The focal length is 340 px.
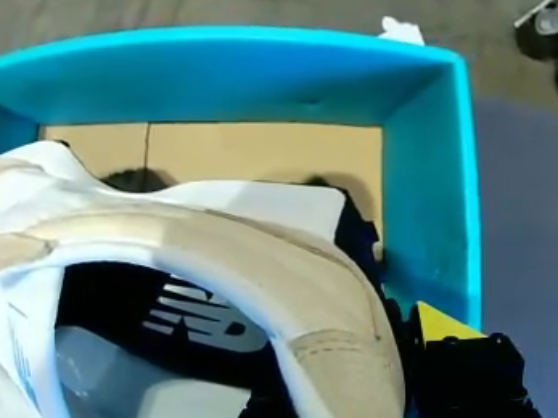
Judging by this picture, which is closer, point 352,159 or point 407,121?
point 407,121

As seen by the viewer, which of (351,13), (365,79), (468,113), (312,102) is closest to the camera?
(468,113)

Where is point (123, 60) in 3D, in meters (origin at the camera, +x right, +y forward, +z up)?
(-0.097, 0.168, 0.079)

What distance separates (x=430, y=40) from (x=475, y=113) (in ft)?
3.391

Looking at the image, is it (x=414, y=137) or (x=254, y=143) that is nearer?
(x=414, y=137)

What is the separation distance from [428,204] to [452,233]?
0.035 metres

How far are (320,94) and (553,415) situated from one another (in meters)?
0.476

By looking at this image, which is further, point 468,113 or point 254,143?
point 254,143

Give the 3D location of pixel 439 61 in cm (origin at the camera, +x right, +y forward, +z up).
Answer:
(8.1, 15.2, 7.9)

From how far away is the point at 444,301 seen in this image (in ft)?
0.561

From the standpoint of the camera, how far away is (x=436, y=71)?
0.537 ft

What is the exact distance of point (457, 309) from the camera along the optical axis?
15.7cm

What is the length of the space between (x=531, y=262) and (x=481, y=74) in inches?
44.41

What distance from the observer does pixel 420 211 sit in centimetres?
20.4

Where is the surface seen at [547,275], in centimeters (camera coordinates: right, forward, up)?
(28.8, 28.4, -8.4)

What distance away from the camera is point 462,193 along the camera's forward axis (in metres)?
0.151

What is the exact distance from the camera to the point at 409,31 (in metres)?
1.093

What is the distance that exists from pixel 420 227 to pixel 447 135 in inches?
2.63

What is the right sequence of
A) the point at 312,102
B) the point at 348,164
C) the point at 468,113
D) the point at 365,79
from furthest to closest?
1. the point at 348,164
2. the point at 312,102
3. the point at 365,79
4. the point at 468,113

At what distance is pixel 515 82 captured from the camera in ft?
3.561

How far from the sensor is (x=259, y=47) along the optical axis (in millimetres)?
158

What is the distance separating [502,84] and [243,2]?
109.1 cm

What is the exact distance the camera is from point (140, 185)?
0.285 m
